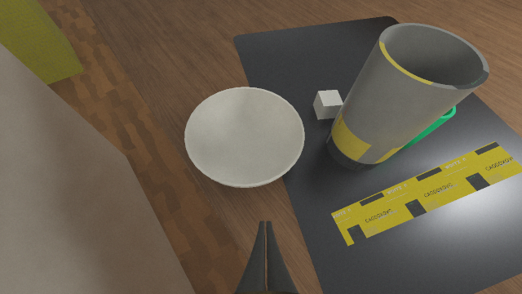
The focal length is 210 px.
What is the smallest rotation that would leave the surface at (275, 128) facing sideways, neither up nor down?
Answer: around 53 deg
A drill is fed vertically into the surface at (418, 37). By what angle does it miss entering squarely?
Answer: around 90 deg
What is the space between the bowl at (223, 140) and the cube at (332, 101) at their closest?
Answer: around 5.5 cm
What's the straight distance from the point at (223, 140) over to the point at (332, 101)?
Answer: around 17.9 cm
